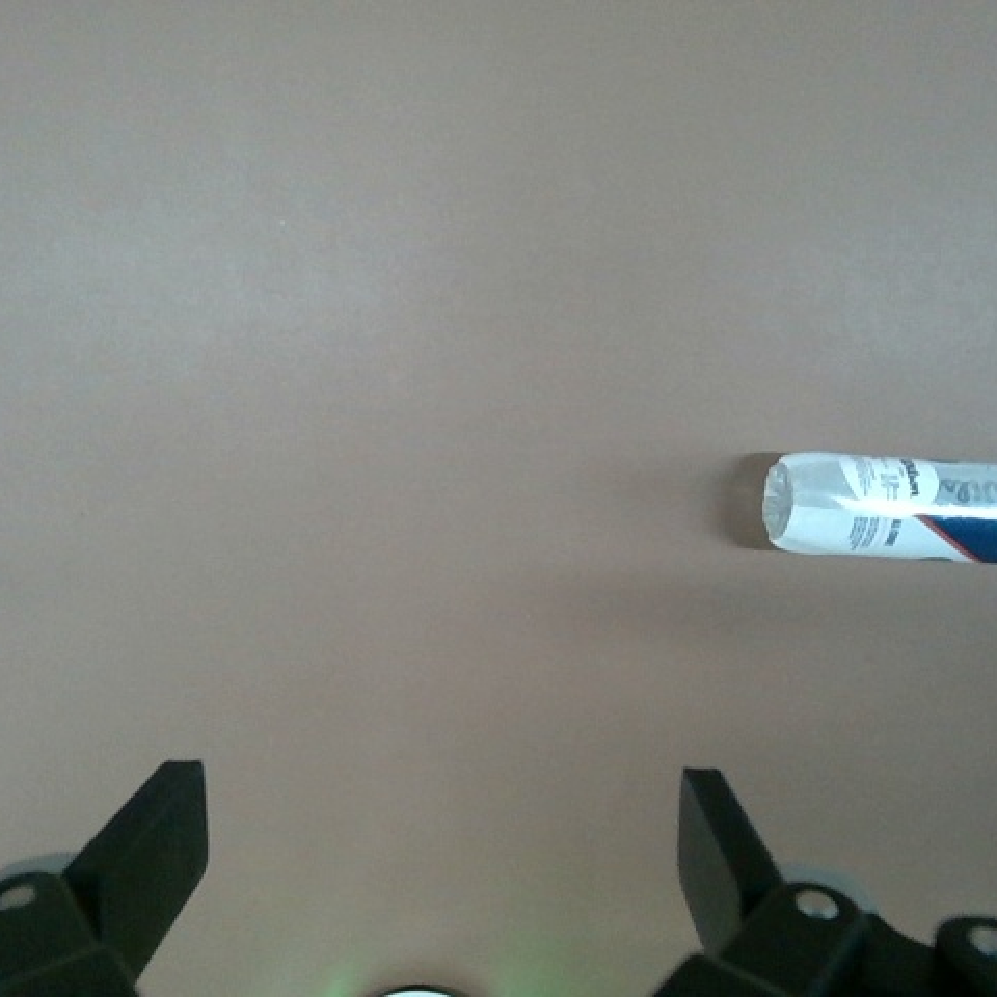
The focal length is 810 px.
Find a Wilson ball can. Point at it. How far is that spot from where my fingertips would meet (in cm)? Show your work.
Where the fingertips would meet: pixel (444, 811), depth ≈ 16.4 cm
Wilson ball can: pixel (831, 503), depth ≈ 55.8 cm
Forward = object depth − fingertip depth = 55.8 − 16.4 = 39.4 cm
Right of the fingertips ≈ 24.5 cm
Down from the fingertips ≈ -6.5 cm
Total distance = √(forward² + right² + down²) = √(39.4² + 24.5² + (-6.5)²) = 46.8 cm
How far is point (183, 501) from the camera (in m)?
0.621
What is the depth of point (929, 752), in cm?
67.1
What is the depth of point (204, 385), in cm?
60.6
